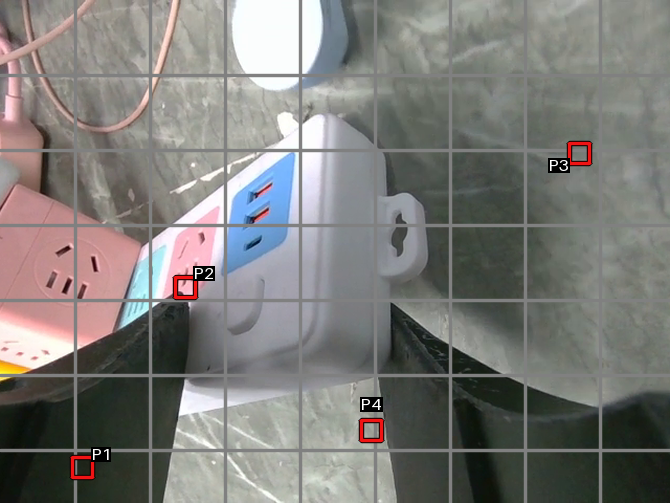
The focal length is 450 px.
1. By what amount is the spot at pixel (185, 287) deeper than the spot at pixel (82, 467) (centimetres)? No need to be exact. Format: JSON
{"estimate_cm": 8}
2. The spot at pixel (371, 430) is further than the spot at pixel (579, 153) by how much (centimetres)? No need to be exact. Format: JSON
{"estimate_cm": 6}
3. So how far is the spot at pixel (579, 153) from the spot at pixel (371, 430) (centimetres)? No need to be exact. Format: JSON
{"estimate_cm": 13}
